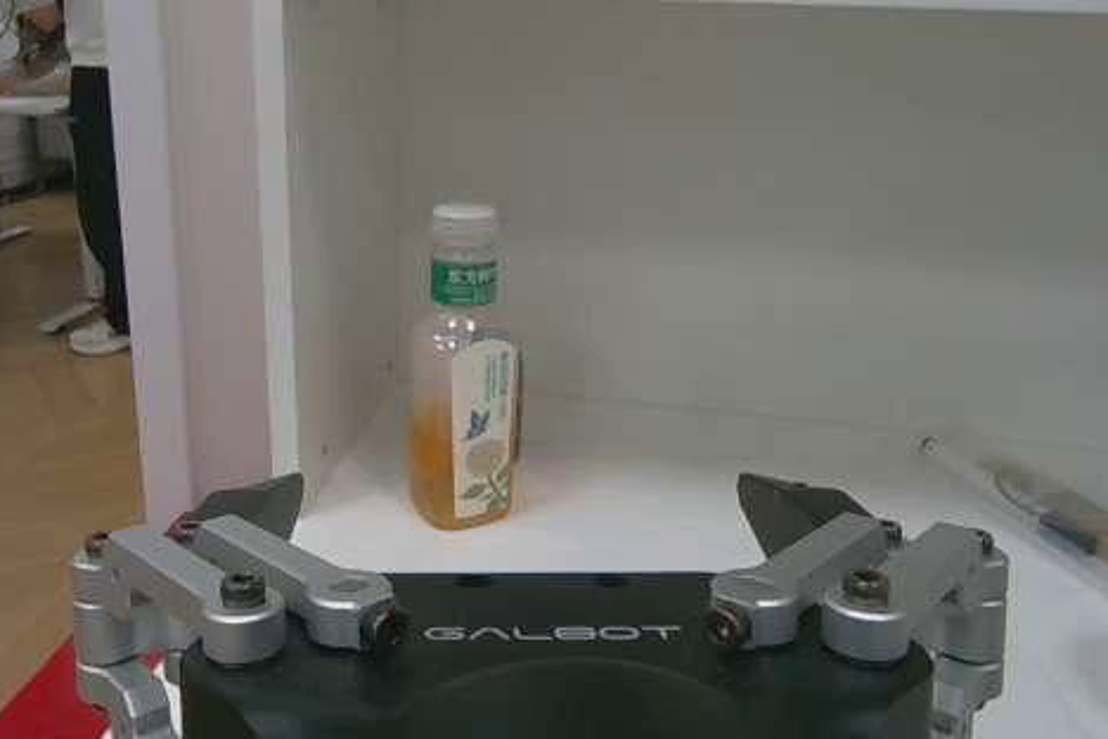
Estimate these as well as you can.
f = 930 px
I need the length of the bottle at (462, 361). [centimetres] about 20.5 cm
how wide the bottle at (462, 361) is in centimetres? about 6.6 cm
